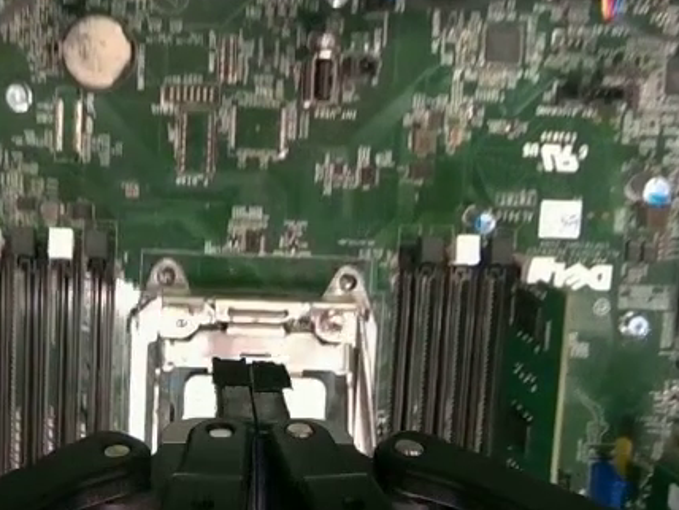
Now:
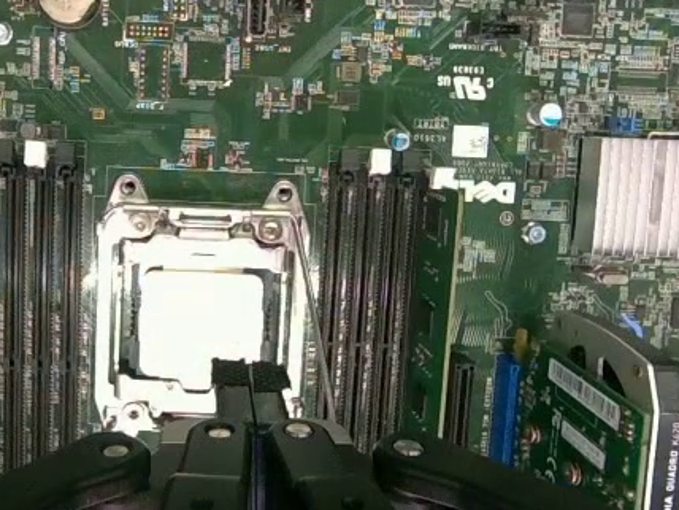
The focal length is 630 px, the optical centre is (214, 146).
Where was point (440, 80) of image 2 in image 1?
[526, 149]
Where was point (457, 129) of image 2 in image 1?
[545, 205]
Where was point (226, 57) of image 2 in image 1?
[280, 124]
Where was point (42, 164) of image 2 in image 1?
[68, 255]
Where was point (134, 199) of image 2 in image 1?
[173, 289]
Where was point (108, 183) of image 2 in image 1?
[143, 271]
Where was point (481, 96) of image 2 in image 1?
[572, 167]
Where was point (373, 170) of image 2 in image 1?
[458, 261]
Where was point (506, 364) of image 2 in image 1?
[606, 477]
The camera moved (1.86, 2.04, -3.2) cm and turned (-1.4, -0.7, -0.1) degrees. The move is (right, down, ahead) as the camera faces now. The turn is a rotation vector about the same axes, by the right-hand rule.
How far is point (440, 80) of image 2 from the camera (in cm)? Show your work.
Match in image 1: (526, 149)
Lens distortion: small
Without the rotation = (526, 149) rotated by (1.4, 0.7, 0.1) degrees = (536, 134)
Disparity in x = 536 - 440 = 96 px
Pixels from centre = 536 - 214 = 322 px
Depth = (focal length * move right - pixels from centre * move ahead) / disparity = (630 * 1.86 - 322 * (-3.2)) / 96 = (1171.8 - (-1030.4)) / 96 = 2202.2 / 96 = 22.9 cm
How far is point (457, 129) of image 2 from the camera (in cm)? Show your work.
Match in image 1: (545, 205)
Lens distortion: small
Without the rotation = (545, 205) rotated by (1.4, 0.7, 0.1) degrees = (554, 190)
Disparity in x = 554 - 457 = 97 px
Pixels from centre = 554 - 214 = 340 px
Depth = (focal length * move right - pixels from centre * move ahead) / disparity = (630 * 1.86 - 340 * (-3.2)) / 97 = (1171.8 - (-1088)) / 97 = 2259.8 / 97 = 23.3 cm
